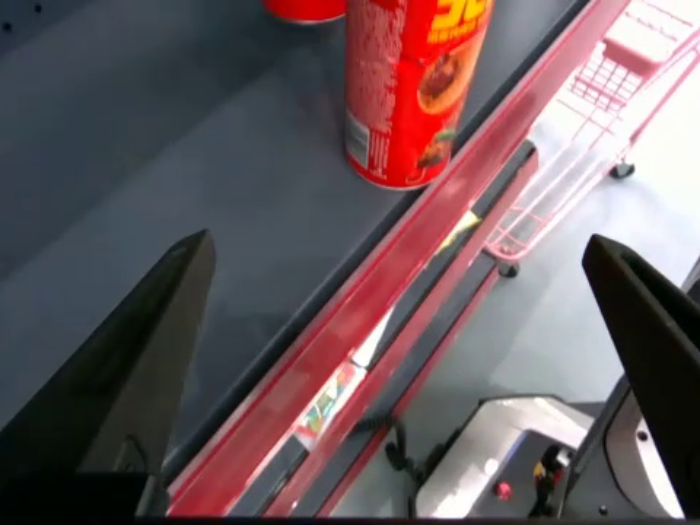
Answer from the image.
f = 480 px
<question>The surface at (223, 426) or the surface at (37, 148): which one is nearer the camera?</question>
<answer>surface at (223, 426)</answer>
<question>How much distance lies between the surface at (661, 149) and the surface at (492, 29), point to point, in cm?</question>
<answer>142.0</answer>
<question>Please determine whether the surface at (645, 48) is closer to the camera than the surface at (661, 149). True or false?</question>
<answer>true</answer>
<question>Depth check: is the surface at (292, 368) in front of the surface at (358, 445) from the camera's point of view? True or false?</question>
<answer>true</answer>
